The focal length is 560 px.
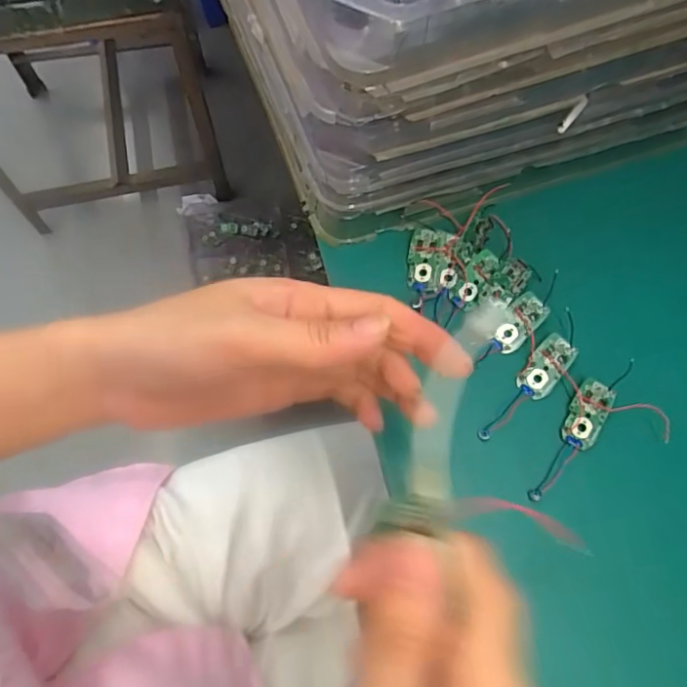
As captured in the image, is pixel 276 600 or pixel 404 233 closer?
pixel 404 233

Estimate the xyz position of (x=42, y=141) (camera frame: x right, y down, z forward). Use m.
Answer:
(-0.788, -0.527, 1.463)

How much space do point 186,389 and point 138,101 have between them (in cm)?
135.9

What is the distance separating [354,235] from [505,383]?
0.124m

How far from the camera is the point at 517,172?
34.1 cm

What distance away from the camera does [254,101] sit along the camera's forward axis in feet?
4.615

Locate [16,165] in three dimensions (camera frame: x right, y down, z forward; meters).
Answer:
(-0.880, -0.479, 1.502)

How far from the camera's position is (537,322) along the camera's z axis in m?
0.320

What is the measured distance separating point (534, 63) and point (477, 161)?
0.205 feet

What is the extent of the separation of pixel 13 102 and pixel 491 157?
146.2 cm

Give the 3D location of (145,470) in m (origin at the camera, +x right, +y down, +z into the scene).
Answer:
(-0.167, 0.107, 0.472)

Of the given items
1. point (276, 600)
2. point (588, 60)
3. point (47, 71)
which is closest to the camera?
point (588, 60)

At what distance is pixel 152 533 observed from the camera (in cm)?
41.5

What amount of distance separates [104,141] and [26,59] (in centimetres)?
25.0

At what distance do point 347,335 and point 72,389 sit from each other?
0.390 feet

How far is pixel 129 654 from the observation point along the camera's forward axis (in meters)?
0.336

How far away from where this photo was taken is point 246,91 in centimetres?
137.5

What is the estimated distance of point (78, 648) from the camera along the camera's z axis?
0.321 metres

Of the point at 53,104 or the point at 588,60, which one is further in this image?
the point at 53,104

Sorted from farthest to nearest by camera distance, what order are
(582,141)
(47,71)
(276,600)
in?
(47,71) > (276,600) > (582,141)

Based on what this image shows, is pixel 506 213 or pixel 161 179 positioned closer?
pixel 506 213

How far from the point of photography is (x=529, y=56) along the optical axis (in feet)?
0.848

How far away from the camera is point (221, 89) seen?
54.38 inches
